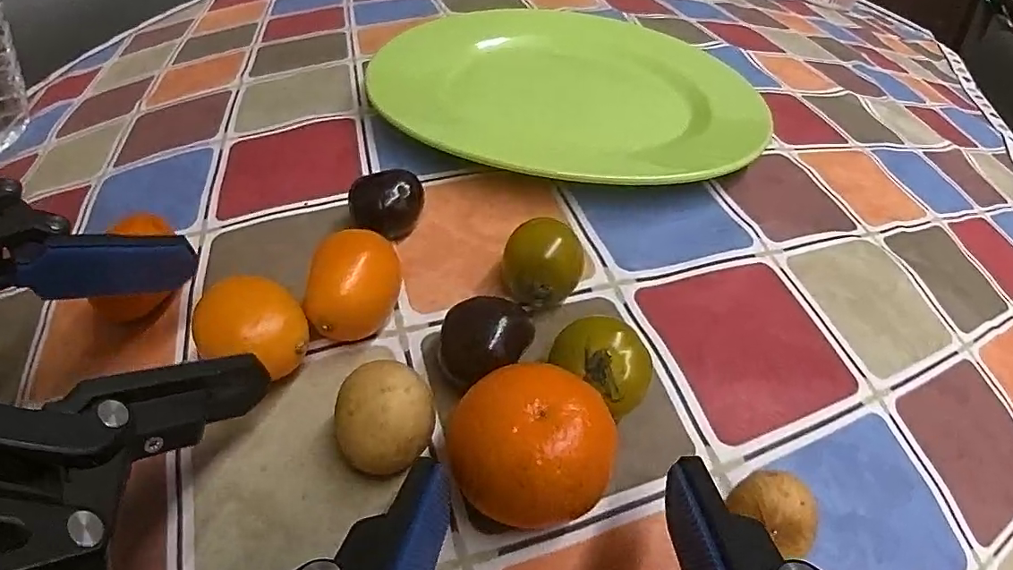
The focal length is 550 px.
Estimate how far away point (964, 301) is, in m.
0.224
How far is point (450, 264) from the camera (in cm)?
19.4
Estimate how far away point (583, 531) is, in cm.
13.5
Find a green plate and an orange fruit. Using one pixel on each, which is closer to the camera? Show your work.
Green plate: at (547, 93), depth ≈ 28.5 cm
Orange fruit: at (532, 437), depth ≈ 11.7 cm
Depths: 11.7 < 28.5
Closer: orange fruit
